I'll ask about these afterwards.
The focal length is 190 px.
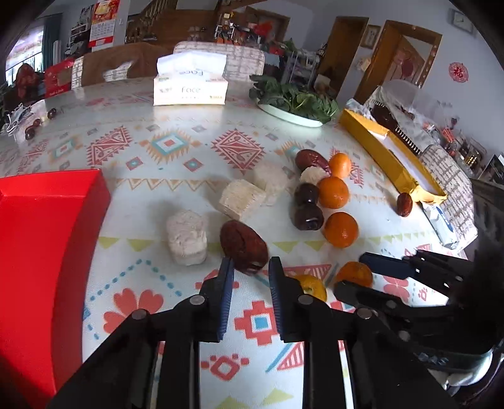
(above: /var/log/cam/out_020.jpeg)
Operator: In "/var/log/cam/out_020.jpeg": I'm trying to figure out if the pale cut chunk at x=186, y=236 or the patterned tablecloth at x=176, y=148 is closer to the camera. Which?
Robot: The pale cut chunk
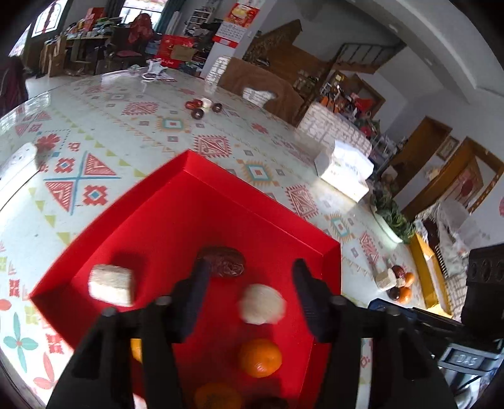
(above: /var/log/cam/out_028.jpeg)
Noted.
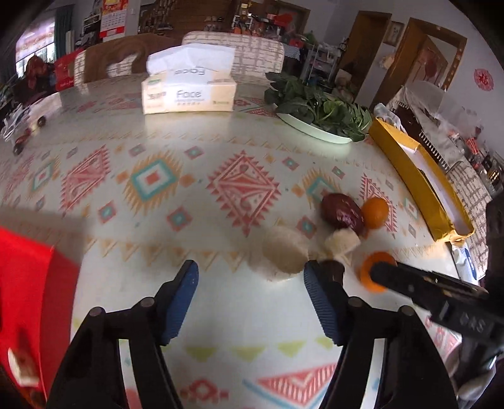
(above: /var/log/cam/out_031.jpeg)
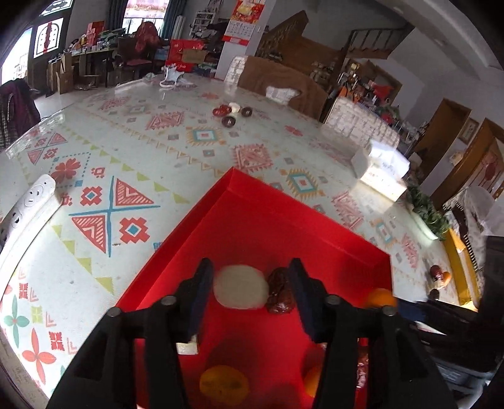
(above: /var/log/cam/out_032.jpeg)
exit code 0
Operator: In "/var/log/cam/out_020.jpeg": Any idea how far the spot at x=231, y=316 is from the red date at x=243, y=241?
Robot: 2.1 inches
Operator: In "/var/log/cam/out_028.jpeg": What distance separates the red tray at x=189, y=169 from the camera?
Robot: 9.4 inches
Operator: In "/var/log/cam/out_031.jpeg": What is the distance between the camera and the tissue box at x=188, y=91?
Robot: 8.8 inches
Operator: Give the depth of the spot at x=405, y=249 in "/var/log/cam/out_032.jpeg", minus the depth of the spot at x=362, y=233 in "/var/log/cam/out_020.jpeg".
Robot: 3.6 inches
